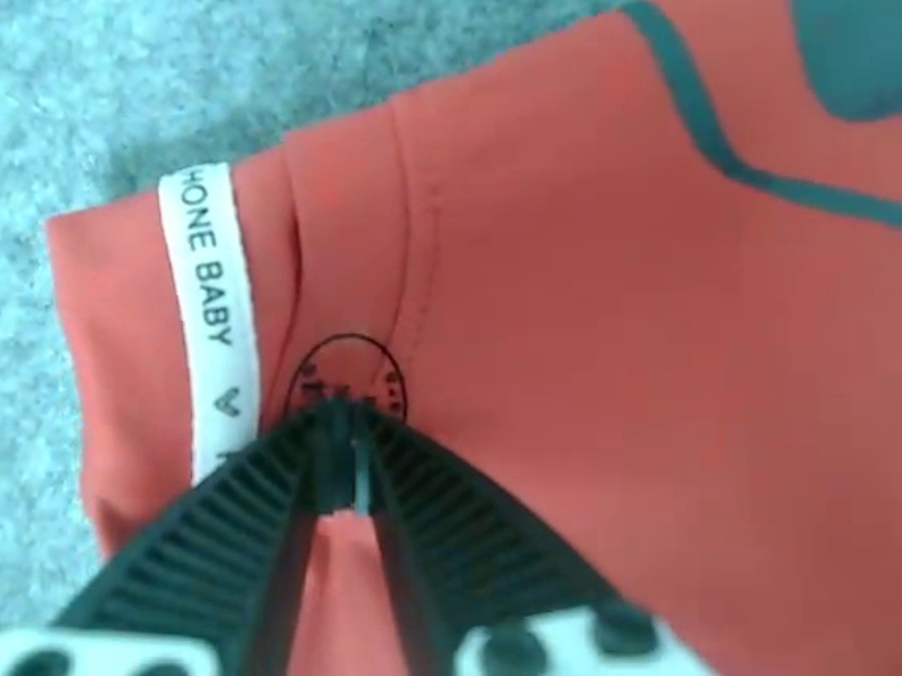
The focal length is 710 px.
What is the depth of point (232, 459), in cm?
10.9
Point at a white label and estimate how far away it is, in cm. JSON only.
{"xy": [194, 195], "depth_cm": 11.0}
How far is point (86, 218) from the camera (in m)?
0.12
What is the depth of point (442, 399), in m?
0.12
